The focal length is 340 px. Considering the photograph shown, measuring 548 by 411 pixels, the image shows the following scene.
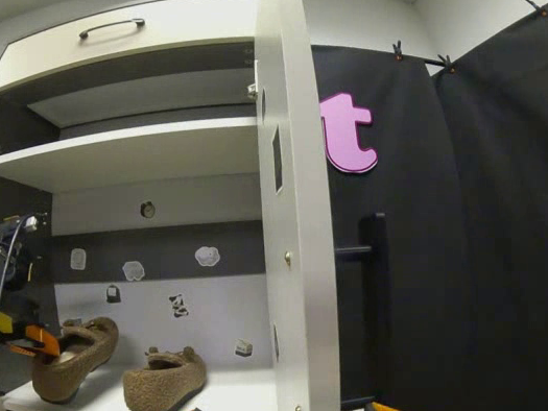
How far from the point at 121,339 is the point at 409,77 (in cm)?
118.1

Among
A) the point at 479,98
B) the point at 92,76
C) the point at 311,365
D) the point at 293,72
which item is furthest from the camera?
the point at 479,98

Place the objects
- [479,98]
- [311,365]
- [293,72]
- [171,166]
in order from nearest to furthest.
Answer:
[311,365] < [293,72] < [171,166] < [479,98]

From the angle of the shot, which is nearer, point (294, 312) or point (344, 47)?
point (294, 312)

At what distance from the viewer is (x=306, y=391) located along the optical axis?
0.133m

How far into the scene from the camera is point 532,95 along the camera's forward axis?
676 mm

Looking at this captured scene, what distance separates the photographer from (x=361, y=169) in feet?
2.736

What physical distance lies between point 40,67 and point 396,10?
2.107 metres

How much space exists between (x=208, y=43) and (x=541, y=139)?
82.8 cm

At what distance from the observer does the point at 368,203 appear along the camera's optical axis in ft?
2.680

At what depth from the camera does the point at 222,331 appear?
0.653 metres

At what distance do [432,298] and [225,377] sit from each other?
569mm

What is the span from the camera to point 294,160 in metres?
0.147

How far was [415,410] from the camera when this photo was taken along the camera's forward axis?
0.686 metres

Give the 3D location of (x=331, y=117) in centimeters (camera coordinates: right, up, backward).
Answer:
(15.2, 27.3, -86.3)

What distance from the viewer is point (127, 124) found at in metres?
0.716

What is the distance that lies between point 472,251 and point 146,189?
894 millimetres

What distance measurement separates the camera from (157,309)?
2.133 ft

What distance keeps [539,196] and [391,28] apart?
1.531 m

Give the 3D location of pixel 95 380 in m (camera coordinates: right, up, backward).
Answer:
(-0.356, -0.369, -0.495)

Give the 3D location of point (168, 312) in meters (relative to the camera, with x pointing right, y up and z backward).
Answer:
(-0.228, -0.253, -0.651)

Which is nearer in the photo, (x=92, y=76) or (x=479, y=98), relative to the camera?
(x=92, y=76)
